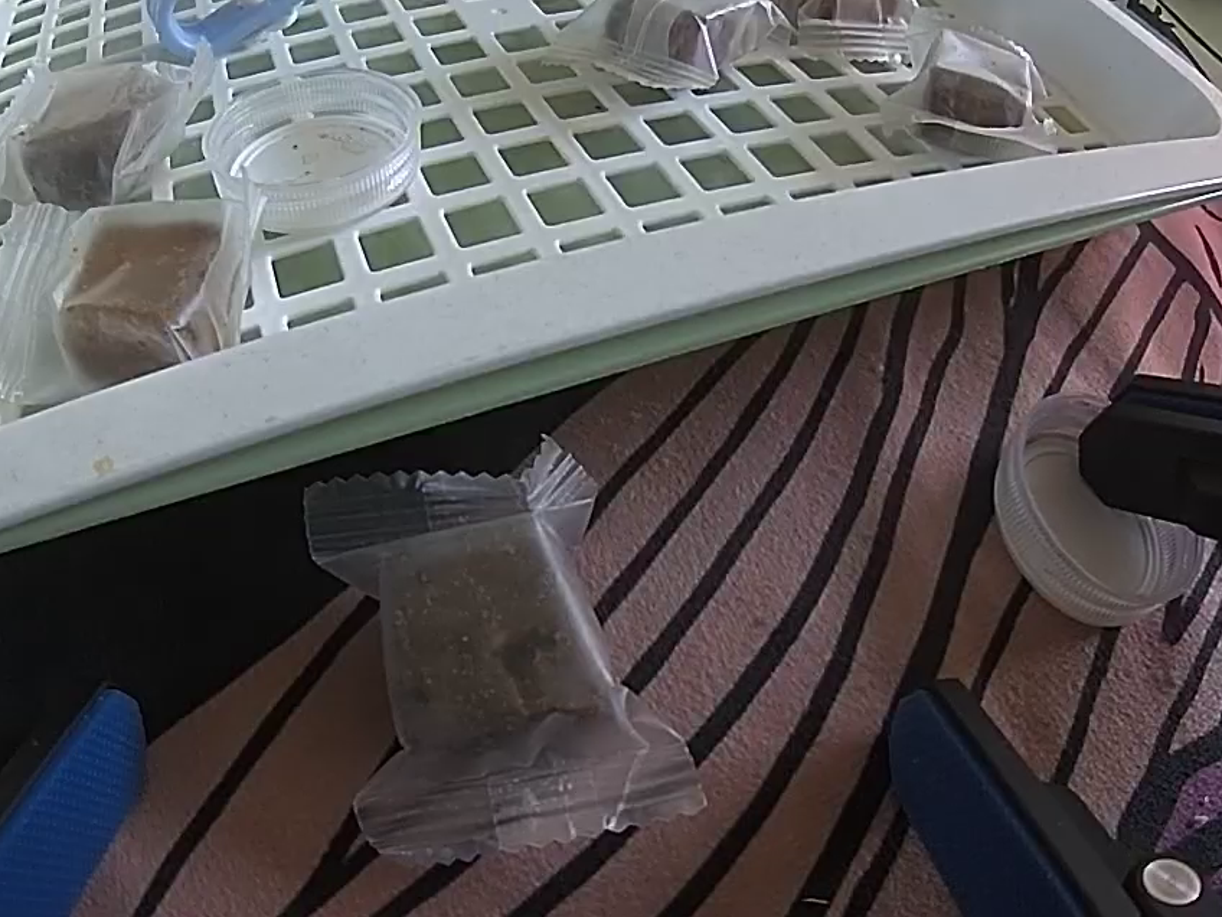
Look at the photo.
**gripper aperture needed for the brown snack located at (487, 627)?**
1.0 in

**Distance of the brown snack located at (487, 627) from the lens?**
4.0 in

